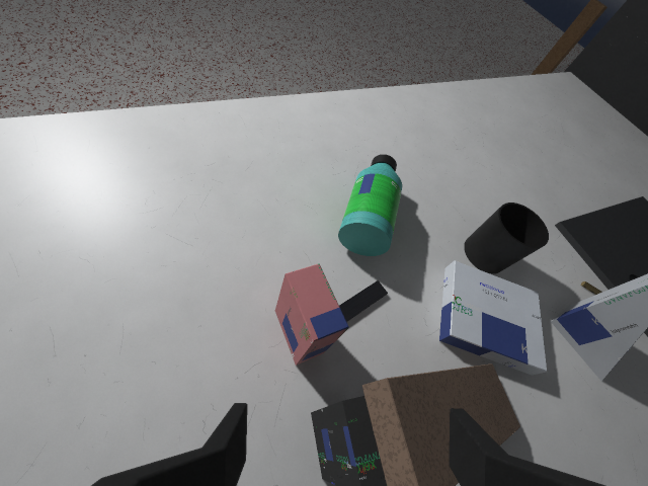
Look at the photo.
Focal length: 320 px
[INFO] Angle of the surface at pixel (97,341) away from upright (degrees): 90 degrees
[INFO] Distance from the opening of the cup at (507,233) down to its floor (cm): 6 centimetres
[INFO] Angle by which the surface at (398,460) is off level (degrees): 55 degrees
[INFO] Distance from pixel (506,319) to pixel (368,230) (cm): 16 centimetres
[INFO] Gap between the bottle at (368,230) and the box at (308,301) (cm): 7 centimetres
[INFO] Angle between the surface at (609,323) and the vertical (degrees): 0 degrees
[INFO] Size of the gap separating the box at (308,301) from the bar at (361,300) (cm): 2 centimetres
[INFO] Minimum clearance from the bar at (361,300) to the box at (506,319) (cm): 6 centimetres
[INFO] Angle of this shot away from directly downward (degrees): 34 degrees
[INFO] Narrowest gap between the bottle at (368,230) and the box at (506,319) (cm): 7 centimetres
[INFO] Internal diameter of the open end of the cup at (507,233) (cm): 5 centimetres
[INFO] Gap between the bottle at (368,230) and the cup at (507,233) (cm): 9 centimetres
